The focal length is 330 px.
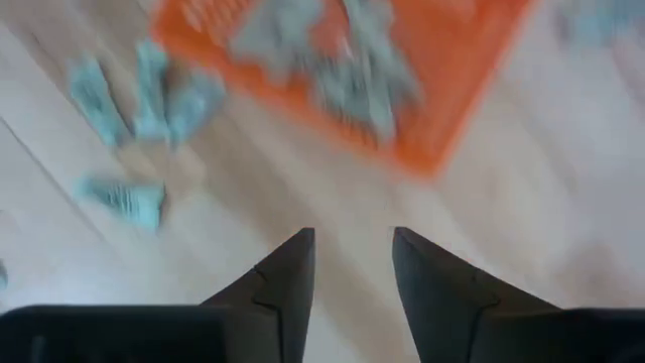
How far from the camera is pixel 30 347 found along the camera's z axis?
3.7 cm

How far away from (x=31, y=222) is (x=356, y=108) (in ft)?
0.775

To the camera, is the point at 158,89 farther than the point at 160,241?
No

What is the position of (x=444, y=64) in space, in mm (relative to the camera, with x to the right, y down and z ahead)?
(72, -71, 194)

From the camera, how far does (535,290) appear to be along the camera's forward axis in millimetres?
216

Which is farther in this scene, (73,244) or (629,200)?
(73,244)

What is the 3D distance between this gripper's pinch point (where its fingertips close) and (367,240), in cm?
11.1

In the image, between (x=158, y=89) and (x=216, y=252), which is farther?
(x=216, y=252)

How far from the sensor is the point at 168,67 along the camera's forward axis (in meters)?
0.209

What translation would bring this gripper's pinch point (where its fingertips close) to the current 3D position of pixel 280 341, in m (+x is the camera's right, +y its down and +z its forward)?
(-0.018, 0.010, -0.050)

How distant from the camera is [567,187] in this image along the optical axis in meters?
0.208

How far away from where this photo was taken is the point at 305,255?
0.275 ft

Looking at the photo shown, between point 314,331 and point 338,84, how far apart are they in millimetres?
164

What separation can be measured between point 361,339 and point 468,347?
0.180 m

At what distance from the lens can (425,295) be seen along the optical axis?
0.080 m

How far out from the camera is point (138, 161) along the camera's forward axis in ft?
0.716

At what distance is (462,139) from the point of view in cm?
20.7

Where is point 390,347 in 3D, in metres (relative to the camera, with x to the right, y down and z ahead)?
(0.046, 0.113, 0.225)

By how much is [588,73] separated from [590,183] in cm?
6.8

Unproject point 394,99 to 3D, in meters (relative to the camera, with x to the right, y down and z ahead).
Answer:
(0.042, -0.050, 0.193)

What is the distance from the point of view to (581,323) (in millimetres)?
38

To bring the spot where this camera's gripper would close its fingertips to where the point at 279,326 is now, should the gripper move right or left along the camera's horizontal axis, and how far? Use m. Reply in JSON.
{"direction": "left", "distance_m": 0.018}

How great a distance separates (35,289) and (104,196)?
94 mm

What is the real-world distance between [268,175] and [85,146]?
0.414 ft

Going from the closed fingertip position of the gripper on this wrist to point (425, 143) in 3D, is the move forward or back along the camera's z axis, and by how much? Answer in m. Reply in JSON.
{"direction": "forward", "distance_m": 0.063}
